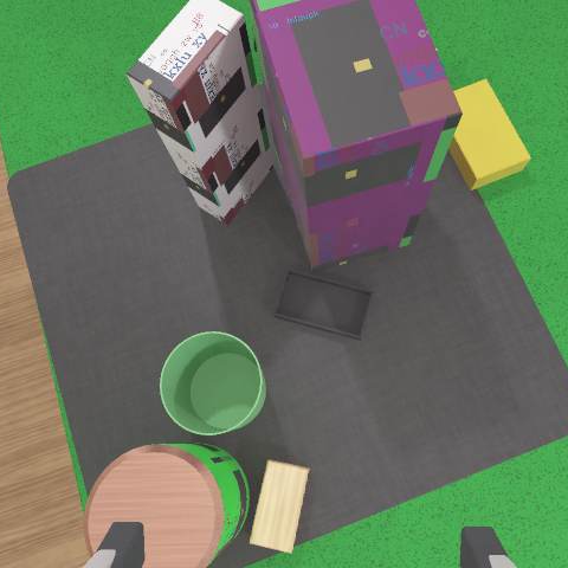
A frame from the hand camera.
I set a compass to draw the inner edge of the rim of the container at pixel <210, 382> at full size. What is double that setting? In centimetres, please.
6
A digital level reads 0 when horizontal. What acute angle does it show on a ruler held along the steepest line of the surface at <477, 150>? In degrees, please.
0
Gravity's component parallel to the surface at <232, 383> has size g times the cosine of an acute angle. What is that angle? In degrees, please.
90
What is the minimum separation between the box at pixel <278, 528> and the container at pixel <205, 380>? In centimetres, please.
3
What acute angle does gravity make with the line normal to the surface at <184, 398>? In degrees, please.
86
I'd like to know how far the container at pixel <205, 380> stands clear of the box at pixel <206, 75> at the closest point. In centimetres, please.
10
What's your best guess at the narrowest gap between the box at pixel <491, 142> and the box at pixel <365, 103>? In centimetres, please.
5
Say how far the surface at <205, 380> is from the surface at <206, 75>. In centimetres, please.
22
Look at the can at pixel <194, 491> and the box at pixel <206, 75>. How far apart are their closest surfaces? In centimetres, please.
17
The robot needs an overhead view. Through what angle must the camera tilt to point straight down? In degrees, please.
16
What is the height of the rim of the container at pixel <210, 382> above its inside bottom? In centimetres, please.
6
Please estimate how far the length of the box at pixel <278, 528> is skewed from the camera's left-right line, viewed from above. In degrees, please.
77
